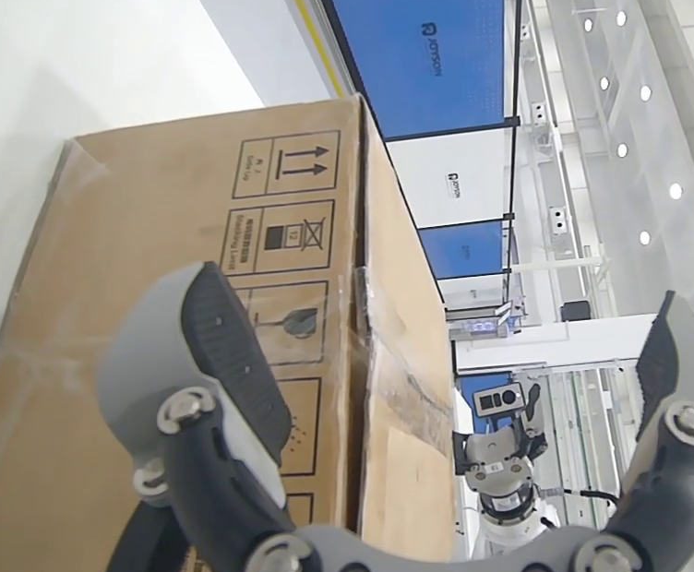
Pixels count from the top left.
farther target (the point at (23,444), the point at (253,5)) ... the point at (253,5)
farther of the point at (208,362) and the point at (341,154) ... the point at (341,154)
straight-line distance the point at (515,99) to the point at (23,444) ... 3113 mm
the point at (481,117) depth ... 2919 mm
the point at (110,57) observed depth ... 295 mm
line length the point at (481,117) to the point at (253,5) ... 1698 mm
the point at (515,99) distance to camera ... 2743 mm
